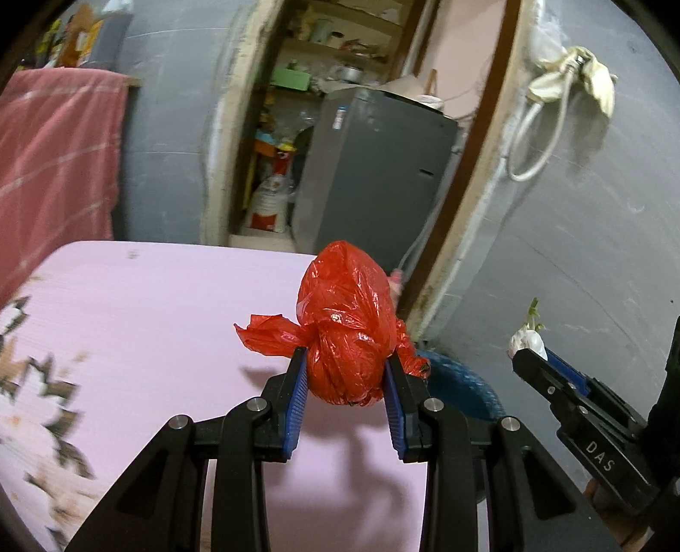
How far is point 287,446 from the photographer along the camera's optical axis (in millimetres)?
63

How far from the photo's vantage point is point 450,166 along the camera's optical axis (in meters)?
1.011

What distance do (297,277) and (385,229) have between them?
87.1 centimetres

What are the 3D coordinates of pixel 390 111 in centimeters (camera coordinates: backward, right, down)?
(-83.5, 18.6, -61.5)

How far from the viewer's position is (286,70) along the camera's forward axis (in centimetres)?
120.2

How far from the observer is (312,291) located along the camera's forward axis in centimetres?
11.2

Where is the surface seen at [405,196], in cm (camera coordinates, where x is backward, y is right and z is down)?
(-105.8, 27.6, -33.6)

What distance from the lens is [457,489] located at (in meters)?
0.040

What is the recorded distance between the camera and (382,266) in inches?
48.44

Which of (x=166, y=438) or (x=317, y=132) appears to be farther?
(x=317, y=132)

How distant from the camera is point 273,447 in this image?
0.061m

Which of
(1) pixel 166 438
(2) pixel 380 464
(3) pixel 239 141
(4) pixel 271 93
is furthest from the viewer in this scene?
(4) pixel 271 93

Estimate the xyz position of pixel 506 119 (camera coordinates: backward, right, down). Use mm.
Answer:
(-560, 486, -468)

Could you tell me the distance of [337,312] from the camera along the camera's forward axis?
106 mm

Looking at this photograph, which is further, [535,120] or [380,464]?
[535,120]

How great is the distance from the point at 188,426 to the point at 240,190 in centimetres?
142.0

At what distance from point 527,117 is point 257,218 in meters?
1.385

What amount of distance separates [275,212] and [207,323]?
1347 mm

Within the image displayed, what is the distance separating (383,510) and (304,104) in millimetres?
1826

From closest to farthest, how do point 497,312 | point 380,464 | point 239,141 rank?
point 380,464
point 239,141
point 497,312

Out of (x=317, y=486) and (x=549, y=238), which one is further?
(x=549, y=238)

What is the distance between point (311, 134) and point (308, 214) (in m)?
0.514

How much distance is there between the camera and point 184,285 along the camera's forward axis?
0.239m
